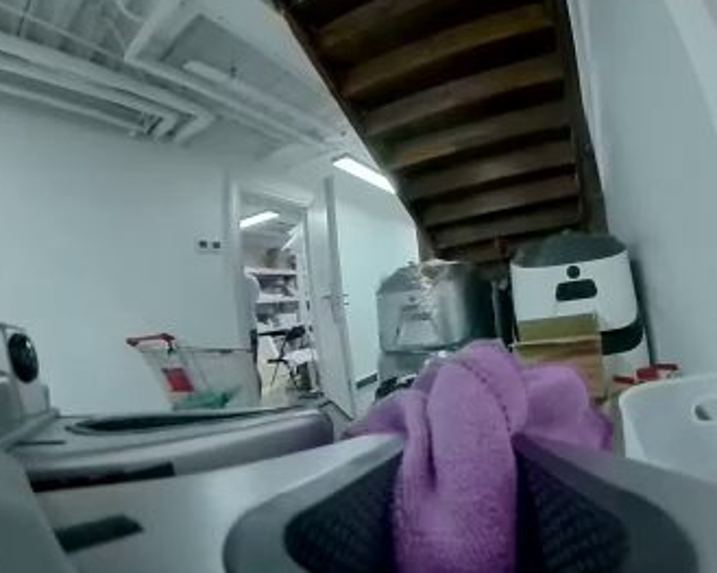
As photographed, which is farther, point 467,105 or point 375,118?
point 375,118

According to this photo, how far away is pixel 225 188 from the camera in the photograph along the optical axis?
105.90 inches

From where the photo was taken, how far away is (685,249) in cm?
59.8

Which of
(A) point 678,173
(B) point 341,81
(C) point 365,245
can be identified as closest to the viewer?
(A) point 678,173

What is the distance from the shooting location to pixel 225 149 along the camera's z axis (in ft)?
8.845

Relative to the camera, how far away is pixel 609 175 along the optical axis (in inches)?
59.02

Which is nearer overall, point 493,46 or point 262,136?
point 493,46

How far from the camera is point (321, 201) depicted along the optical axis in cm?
284.5

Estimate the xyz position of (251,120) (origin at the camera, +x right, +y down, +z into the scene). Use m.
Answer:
(-0.841, -1.194, 2.366)

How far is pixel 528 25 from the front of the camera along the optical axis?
1119mm

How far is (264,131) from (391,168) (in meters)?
1.215

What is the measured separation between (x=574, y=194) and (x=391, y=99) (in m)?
1.344

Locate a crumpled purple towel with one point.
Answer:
(458, 456)

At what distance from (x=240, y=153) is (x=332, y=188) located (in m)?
0.897

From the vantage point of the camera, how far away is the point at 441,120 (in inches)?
69.67

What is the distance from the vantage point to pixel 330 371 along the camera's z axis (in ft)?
10.048

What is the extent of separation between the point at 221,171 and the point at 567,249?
261.0 centimetres

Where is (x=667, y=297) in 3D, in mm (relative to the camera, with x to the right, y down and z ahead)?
(1044, 50, 800)
